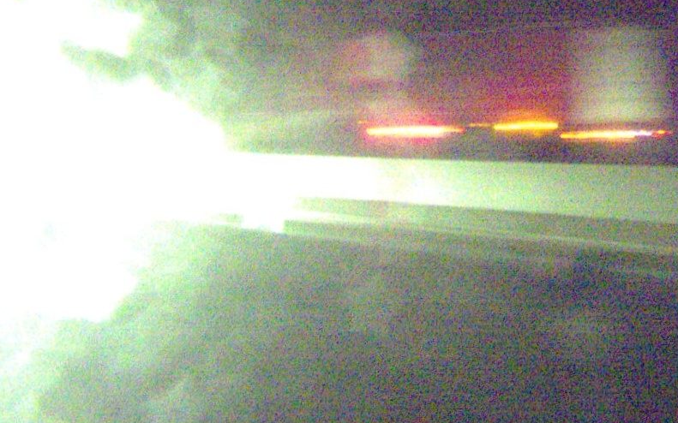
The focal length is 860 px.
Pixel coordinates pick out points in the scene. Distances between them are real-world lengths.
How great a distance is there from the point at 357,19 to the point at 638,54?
181 feet

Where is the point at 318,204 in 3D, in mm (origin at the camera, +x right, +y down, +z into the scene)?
(-276, -120, 13184)

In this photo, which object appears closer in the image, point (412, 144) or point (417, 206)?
point (417, 206)

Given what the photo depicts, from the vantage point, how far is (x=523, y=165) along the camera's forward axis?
34.0 ft

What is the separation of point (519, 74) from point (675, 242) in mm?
16704

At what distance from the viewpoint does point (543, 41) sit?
950 inches

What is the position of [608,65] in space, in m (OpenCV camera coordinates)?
(7.41, -3.84, 22.57)

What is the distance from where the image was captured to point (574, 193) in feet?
32.1

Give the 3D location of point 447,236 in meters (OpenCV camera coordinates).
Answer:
(1.41, 0.31, 11.02)

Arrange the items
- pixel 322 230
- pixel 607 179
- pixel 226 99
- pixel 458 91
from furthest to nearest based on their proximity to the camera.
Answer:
pixel 226 99
pixel 458 91
pixel 322 230
pixel 607 179

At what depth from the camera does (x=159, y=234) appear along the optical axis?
11.8 m

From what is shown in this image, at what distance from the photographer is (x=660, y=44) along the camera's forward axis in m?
21.8

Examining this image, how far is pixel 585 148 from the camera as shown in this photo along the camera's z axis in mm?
10453

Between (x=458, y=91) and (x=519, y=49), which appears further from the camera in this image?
(x=458, y=91)

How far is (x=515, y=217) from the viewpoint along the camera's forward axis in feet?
33.8

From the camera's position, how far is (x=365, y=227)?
39.5ft

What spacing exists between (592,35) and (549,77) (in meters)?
1.83

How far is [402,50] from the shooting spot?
28490 millimetres

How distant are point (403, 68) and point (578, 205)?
19294mm

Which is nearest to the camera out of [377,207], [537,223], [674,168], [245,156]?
[674,168]

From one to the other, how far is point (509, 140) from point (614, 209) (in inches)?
79.9

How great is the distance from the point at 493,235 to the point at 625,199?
182 cm

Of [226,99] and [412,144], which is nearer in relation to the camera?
[412,144]
